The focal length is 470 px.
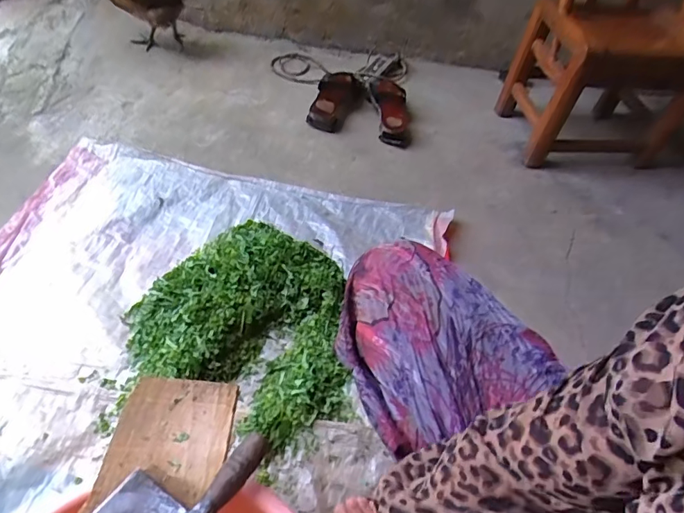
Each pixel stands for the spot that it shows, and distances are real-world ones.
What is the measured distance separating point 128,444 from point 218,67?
1.196m

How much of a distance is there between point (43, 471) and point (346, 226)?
70.4 cm

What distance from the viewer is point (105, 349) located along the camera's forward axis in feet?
2.646

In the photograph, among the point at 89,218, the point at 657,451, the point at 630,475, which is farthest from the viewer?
the point at 89,218

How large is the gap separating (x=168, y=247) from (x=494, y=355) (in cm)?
72.5

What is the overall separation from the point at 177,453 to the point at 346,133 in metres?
1.014

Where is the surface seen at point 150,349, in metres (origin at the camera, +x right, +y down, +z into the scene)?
(-0.319, 0.155, 0.790)

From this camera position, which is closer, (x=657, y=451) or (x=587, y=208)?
(x=657, y=451)

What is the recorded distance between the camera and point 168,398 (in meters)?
0.595

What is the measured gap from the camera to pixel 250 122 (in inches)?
51.99

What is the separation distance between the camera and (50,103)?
4.074ft

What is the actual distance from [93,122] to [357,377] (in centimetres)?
109.7

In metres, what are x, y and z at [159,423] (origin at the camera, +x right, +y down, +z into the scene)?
(-0.222, 0.202, 0.573)

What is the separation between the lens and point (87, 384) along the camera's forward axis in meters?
0.759

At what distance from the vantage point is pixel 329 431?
0.741 metres

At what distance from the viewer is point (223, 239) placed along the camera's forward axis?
0.956 metres

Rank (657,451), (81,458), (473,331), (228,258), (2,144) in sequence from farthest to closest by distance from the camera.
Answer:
(2,144) → (228,258) → (81,458) → (473,331) → (657,451)

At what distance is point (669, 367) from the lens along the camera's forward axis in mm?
245

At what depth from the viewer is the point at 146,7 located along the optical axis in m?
1.296

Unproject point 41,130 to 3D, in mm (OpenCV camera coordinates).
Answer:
(-756, -317, 1191)

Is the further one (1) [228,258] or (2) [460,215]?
(2) [460,215]

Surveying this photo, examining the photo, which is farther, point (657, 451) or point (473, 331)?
point (473, 331)

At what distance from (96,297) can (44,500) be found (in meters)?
0.344
